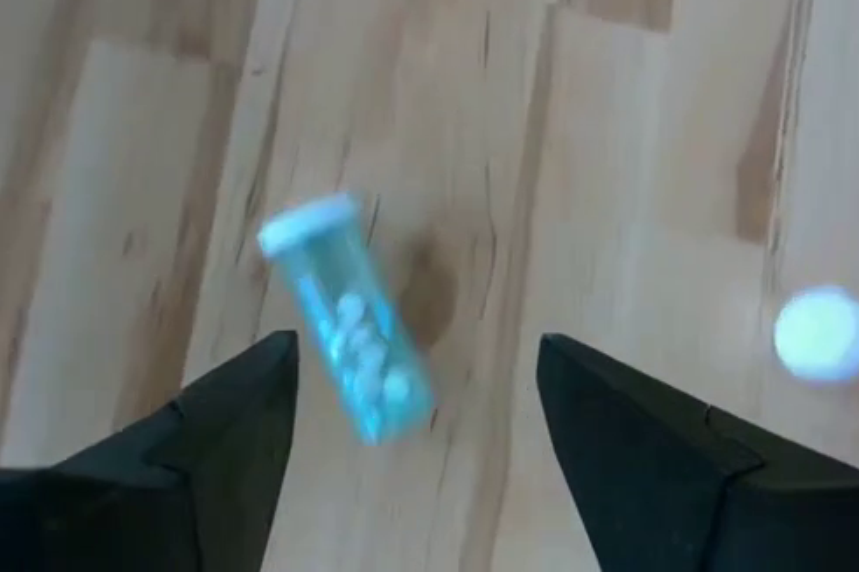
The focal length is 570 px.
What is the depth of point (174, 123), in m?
0.161
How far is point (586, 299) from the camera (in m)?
0.176
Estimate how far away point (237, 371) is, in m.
0.084
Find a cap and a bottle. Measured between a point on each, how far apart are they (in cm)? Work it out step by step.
Cap: pixel (823, 324), depth ~ 17.0 cm
Bottle: pixel (310, 238), depth ~ 14.7 cm
Gap across the image ~ 15.4 cm
Depth gap = 17.0 - 14.7 = 2.3 cm
Straight-line distance = sqrt(gap across the image**2 + depth gap**2) = sqrt(15.4**2 + 2.3**2) = 15.6 cm
